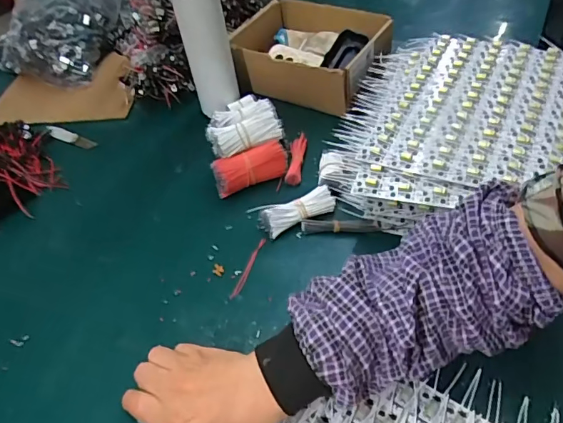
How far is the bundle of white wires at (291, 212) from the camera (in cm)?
55.9
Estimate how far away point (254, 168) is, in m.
0.595
